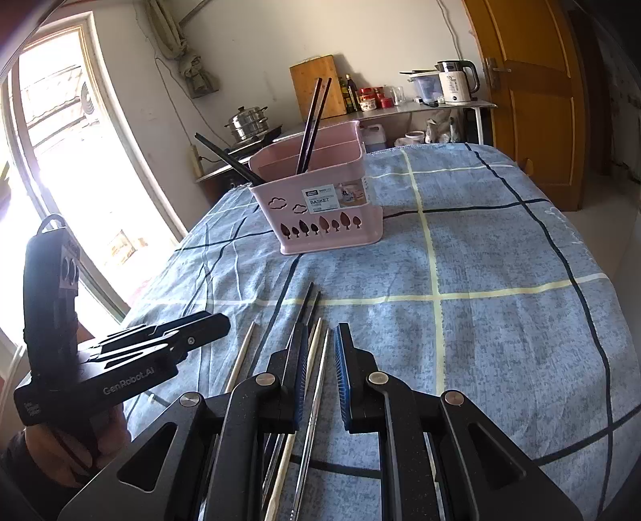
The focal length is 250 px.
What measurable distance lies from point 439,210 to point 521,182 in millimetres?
182

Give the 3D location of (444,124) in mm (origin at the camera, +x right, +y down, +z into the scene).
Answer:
(757, -841, 1209)

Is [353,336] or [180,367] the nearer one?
[353,336]

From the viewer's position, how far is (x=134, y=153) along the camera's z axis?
42.23 inches

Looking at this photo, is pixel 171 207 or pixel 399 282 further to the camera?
pixel 171 207

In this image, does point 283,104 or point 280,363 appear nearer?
point 280,363

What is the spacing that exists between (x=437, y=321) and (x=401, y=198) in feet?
0.758

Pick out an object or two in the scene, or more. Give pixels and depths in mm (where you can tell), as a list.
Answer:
- orange door (537, 100)
- bright window (52, 160)
- white kettle (457, 82): 800 mm
- metal chopstick (315, 408): 169 mm

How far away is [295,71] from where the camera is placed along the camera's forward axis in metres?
1.292

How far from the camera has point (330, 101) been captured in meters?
1.352

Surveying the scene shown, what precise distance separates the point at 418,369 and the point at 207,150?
187.5 cm

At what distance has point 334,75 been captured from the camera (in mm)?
1241

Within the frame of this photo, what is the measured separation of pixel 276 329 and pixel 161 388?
0.168 meters

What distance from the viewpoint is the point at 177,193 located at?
4.438 feet

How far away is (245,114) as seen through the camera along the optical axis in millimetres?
1289

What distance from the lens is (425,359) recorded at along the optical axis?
172 mm

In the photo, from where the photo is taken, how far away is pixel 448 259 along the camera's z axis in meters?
0.238

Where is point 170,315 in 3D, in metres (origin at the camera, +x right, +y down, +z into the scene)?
(-0.237, 0.085, 0.330)
